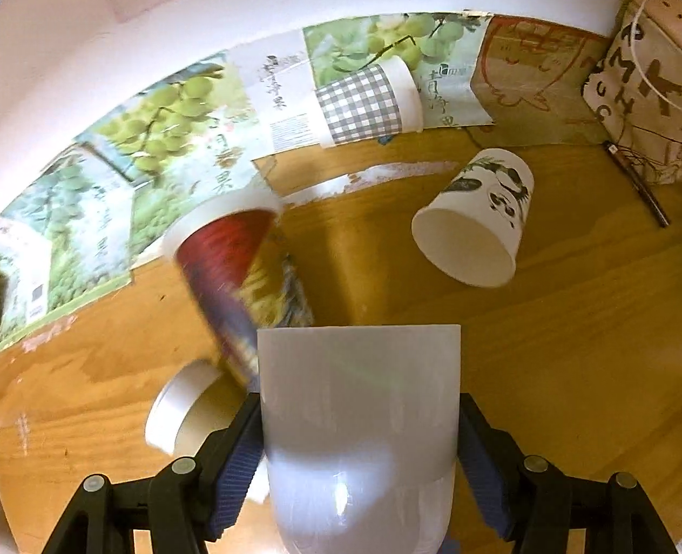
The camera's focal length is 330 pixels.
Of the spot at pixel (x=542, y=452) and the spot at pixel (x=436, y=128), which sits deeper in the scene? The spot at pixel (x=436, y=128)
Along the viewing direction, how far away is the spot at pixel (x=420, y=505)? About 0.080 metres
What is the distance between the camera and the spot at pixel (x=618, y=202)? About 0.240 metres
Compute the depth of the spot at pixel (x=404, y=121) in camera coordinates. About 0.239 metres
How far away does the spot at pixel (x=190, y=418) sit from the point where this was shot? About 0.161 metres
Distance, the spot at pixel (x=190, y=418) to the spot at pixel (x=542, y=452)? About 0.242 metres
